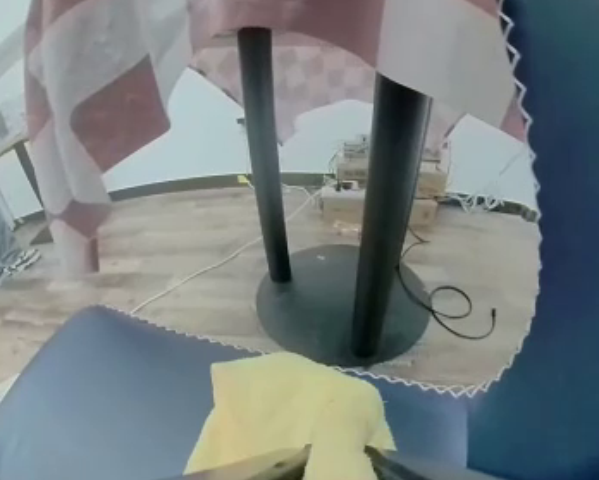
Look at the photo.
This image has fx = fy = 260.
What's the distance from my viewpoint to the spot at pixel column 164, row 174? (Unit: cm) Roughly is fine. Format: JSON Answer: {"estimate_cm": 179}
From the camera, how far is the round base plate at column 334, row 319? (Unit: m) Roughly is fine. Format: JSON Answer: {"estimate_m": 0.75}
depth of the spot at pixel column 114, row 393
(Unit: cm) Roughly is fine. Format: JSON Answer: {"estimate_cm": 15}
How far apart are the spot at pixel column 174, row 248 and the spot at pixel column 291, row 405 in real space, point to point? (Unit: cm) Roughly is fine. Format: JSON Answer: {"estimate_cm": 123}
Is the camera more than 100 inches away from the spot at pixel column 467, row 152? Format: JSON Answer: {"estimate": false}
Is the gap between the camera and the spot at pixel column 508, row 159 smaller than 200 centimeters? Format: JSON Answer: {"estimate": true}
